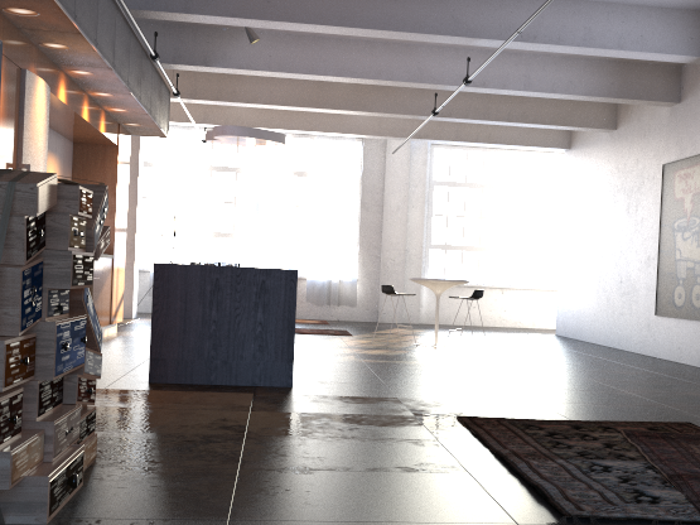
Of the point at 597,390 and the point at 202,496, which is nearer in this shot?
the point at 202,496

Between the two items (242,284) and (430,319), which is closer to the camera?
(242,284)

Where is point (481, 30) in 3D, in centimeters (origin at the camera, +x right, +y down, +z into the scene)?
(137, -241, 1166)

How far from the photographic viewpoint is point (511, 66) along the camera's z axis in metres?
14.6

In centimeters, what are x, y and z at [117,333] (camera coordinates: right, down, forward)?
(-310, 97, 1539)

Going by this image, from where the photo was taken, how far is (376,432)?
6710mm

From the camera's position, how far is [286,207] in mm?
22877

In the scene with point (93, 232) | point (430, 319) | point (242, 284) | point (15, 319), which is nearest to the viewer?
point (15, 319)

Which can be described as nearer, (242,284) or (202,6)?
(242,284)

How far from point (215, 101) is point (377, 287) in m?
6.93

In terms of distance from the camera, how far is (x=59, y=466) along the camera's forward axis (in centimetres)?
427

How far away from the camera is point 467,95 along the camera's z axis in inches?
689

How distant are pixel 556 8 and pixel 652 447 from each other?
666 centimetres

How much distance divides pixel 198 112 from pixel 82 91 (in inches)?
324

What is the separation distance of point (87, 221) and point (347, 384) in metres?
4.89

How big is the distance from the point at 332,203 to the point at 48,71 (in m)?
13.0

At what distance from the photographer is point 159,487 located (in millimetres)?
4794

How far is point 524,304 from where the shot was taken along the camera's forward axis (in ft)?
76.7

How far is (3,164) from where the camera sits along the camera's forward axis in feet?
28.5

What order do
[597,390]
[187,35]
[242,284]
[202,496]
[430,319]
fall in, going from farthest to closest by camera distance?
[430,319] > [187,35] > [597,390] > [242,284] > [202,496]

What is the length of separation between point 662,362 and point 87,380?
10.3 m

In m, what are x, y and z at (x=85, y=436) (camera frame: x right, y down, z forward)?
(-1.20, 0.79, 5.20)

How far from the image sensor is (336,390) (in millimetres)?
9049
